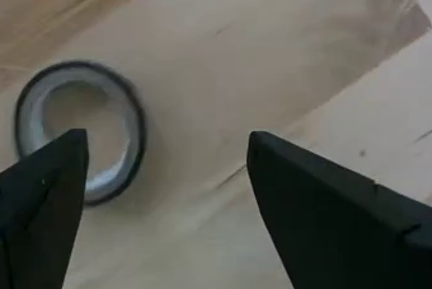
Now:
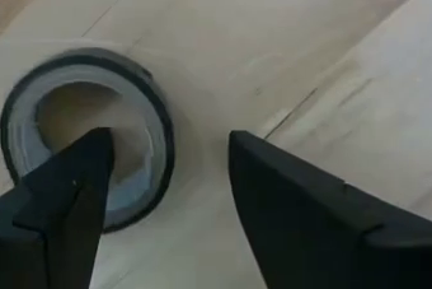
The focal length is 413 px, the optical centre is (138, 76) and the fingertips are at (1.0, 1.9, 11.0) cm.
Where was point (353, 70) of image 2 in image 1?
[302, 134]
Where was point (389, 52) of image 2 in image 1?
[330, 126]
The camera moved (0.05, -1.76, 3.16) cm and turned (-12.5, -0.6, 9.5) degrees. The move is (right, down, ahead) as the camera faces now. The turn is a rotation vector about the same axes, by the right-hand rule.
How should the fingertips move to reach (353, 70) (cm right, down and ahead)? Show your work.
Same point in image 1: (302, 134)
Lens distortion: small
With the camera's turn undone = (302, 134) rotated by (12.5, 0.6, -9.5) degrees = (307, 16)
Shift in y = 16 - 70 = -54 px
Pixels from centre = 16 - 76 = -60 px
Depth = (focal length * move down - pixels from centre * move ahead) / shift = (413 * (-1.76) - (-60) * 3.16) / (-54) = (-726.88 - (-189.6)) / (-54) = -537.28 / (-54) = 9.9 cm
Right of the camera = (x - centre x) * depth / focal length = (353 - 138) * 9.9 / 413 = 5.2 cm
Down from the camera = (y - centre y) * depth / focal length = (70 - 76) * 9.9 / 413 = -0.1 cm
Offset = (right, down, depth) - fingertips = (5.2, -0.1, 9.9) - (1.0, 1.9, 11.0) = (4.2, -2.0, -1.1) cm
Is that point where the fingertips would close? no
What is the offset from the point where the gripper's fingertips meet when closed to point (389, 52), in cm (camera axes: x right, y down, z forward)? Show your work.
Same point in image 1: (330, 126)
Lens distortion: small
With the camera's turn undone = (330, 126) rotated by (12.5, 0.6, -9.5) degrees = (335, 3)
Shift in x = 335 - 389 = -54 px
Pixels from centre = 335 - 138 = 197 px
Depth = (focal length * move right - pixels from centre * move ahead) / shift = (413 * 0.05 - 197 * 3.16) / (-54) = (20.65 - 622.52) / (-54) = -601.87 / (-54) = 11.1 cm
Right of the camera = (x - centre x) * depth / focal length = (389 - 138) * 11.1 / 413 = 6.7 cm
Down from the camera = (y - centre y) * depth / focal length = (52 - 76) * 11.1 / 413 = -0.6 cm
Offset = (right, down, depth) - fingertips = (6.7, -0.6, 11.1) - (1.0, 1.9, 11.0) = (5.7, -2.5, 0.1) cm
Is that point where the fingertips would close? no
